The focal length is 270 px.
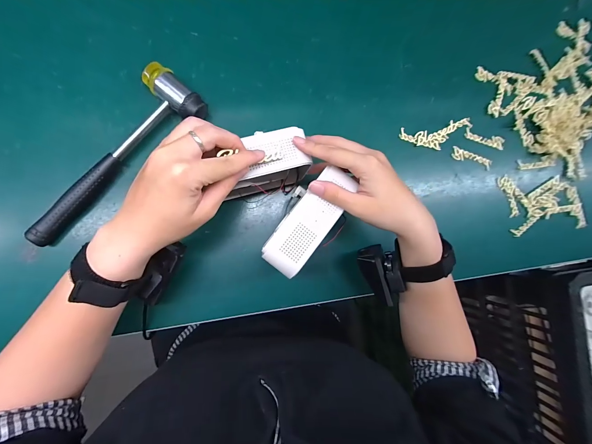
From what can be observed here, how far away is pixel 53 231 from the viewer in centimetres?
31.4

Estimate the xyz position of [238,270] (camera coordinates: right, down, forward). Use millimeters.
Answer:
(-77, 65, 357)

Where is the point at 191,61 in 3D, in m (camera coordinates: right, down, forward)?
(-0.139, -0.215, 0.355)

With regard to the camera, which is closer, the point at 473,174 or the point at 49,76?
the point at 49,76

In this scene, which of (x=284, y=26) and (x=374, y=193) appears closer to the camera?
(x=374, y=193)

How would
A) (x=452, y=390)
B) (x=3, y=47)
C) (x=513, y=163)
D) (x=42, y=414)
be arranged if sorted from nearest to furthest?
1. (x=42, y=414)
2. (x=452, y=390)
3. (x=3, y=47)
4. (x=513, y=163)

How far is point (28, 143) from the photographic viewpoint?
0.334 metres

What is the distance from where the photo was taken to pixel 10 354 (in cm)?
22.8

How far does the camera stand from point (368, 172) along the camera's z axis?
0.253m

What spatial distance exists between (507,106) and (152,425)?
58.9cm

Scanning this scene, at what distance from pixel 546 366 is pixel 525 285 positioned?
120 mm

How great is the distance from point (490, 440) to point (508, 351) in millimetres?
330

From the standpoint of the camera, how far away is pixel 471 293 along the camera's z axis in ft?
1.674

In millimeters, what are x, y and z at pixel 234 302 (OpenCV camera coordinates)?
(-81, 106, 353)

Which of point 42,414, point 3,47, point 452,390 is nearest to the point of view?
point 42,414

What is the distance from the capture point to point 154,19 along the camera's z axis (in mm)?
358

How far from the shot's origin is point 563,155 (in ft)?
1.333

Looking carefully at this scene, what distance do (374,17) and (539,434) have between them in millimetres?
684

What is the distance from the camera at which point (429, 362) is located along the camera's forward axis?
1.039 feet

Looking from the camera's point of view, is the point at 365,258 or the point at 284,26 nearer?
the point at 365,258

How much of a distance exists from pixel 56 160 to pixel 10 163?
0.170 ft

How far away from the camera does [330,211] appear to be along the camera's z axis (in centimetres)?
27.3

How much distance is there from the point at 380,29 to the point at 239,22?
0.205 metres
